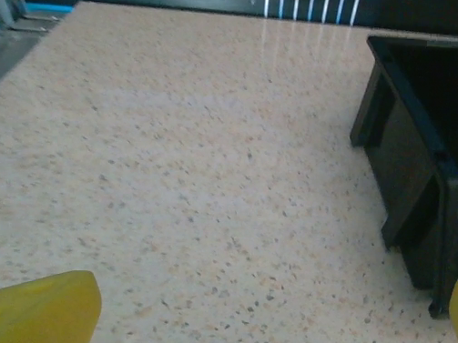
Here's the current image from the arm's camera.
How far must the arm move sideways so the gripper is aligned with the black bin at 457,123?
For the black bin at 457,123: 16.0 centimeters right.
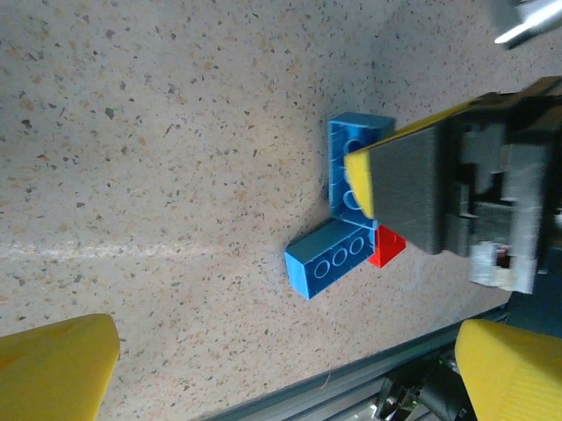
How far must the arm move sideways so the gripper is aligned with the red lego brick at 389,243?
For the red lego brick at 389,243: 7.7 centimeters right.
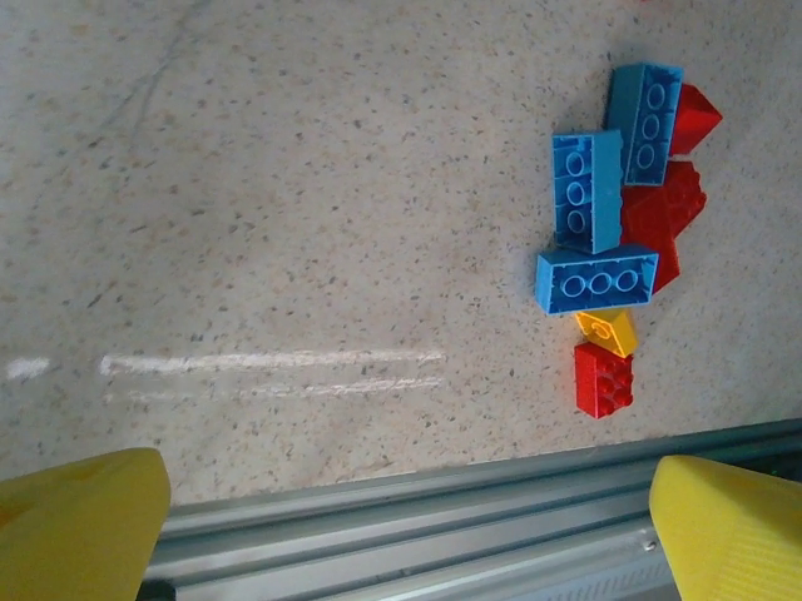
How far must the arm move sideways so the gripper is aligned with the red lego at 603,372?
For the red lego at 603,372: 12.6 centimeters right.
